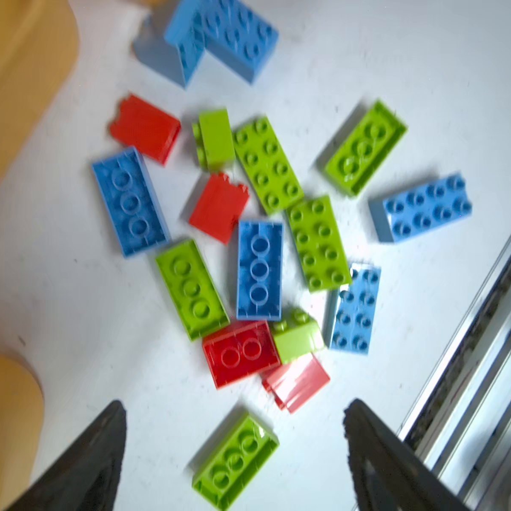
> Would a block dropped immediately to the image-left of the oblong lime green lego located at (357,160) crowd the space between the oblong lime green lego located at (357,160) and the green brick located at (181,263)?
yes
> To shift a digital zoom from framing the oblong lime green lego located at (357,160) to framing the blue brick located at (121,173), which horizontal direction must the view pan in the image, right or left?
left
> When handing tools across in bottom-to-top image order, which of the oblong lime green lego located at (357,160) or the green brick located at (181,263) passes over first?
the green brick
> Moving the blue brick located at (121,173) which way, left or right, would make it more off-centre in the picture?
left
